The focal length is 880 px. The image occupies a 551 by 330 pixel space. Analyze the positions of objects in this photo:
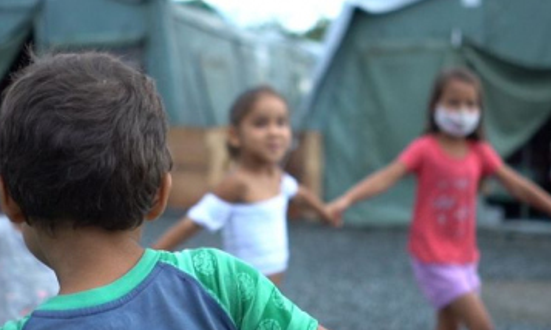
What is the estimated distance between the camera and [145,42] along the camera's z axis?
13.3 metres

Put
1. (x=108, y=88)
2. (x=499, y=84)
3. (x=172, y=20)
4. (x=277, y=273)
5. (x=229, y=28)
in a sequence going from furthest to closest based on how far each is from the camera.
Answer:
(x=229, y=28) > (x=172, y=20) > (x=499, y=84) > (x=277, y=273) > (x=108, y=88)

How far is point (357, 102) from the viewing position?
1209 centimetres

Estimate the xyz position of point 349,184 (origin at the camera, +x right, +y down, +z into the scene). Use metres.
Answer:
(1.02, 0.27, 12.19)

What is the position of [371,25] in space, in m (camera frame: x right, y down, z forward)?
(1.29, -1.88, 11.83)

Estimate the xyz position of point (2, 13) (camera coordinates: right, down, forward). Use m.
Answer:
(-4.41, -2.45, 14.18)

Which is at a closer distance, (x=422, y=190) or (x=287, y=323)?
(x=287, y=323)

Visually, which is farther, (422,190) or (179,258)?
(422,190)

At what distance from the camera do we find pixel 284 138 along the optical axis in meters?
3.77

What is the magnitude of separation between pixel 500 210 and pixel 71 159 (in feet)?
37.0

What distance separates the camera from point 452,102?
440cm

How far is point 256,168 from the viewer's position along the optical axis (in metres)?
3.83

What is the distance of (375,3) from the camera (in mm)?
11693

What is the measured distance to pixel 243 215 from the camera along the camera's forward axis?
3.69m

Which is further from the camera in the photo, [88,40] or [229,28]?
[229,28]

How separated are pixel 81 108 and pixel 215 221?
7.33 feet

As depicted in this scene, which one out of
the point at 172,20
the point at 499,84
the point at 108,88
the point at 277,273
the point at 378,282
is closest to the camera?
the point at 108,88

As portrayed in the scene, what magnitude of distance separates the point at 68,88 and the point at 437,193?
3122 millimetres

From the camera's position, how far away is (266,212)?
12.2 ft

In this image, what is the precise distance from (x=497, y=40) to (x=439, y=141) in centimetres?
722

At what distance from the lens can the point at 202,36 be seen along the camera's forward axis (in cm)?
1483

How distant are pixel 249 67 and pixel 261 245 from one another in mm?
14011

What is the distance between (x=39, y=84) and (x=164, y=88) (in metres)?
12.1
